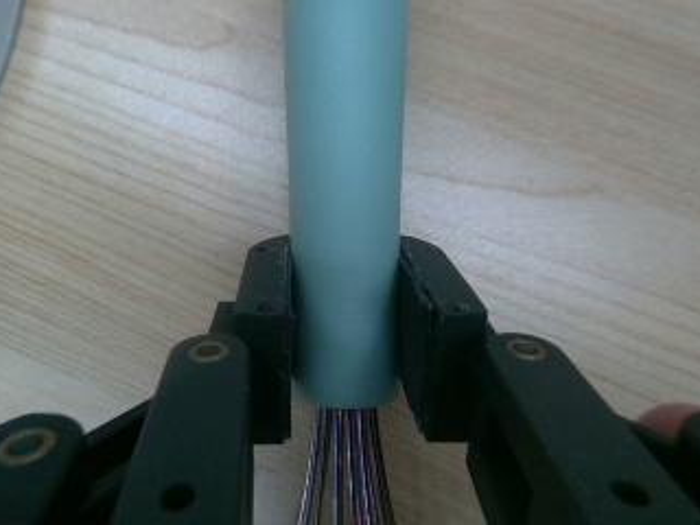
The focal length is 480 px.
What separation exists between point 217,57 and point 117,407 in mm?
92

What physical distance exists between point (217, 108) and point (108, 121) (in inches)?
1.10

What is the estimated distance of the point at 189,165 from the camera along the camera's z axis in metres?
0.116

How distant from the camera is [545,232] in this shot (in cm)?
12.1

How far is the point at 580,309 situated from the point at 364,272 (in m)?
0.065

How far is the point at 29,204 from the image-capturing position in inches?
4.48

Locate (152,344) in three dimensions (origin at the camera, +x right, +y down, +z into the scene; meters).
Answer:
(-0.050, 0.021, 0.116)

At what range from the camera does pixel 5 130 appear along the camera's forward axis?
11.3cm

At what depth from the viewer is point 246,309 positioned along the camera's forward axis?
0.242ft

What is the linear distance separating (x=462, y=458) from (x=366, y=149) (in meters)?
0.081

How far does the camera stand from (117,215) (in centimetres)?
11.5

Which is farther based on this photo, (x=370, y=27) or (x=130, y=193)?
(x=130, y=193)

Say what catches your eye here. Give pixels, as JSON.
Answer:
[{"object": "wires", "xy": [340, 469]}]

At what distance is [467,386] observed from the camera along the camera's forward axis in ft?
0.258

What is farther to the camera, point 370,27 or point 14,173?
point 14,173

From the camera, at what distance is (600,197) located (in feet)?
0.399

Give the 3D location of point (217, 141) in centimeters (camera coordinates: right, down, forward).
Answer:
(-3.3, -3.0, 11.6)
